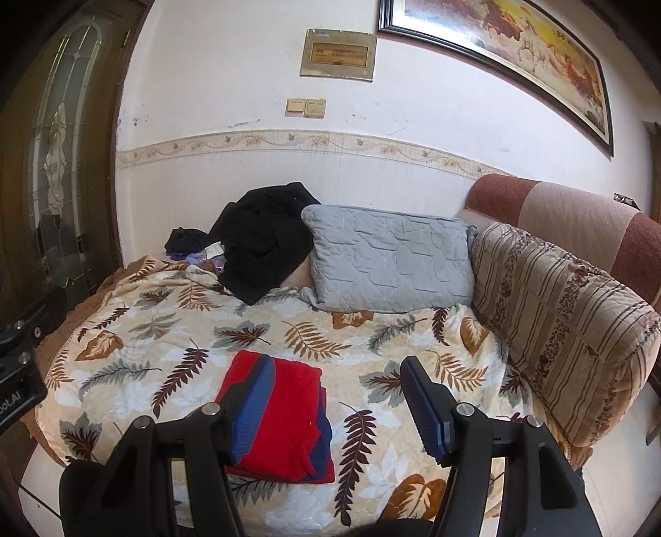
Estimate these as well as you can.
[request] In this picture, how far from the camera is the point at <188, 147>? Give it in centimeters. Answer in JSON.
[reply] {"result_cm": 93.1}
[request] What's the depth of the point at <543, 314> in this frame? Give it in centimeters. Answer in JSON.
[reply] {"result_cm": 48.2}
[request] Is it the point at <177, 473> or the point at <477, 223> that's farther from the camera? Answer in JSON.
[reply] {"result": "point at <477, 223>"}
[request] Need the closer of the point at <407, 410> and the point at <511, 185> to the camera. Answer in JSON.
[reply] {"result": "point at <407, 410>"}
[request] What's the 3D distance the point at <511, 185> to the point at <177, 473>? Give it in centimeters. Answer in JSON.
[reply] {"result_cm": 125.9}
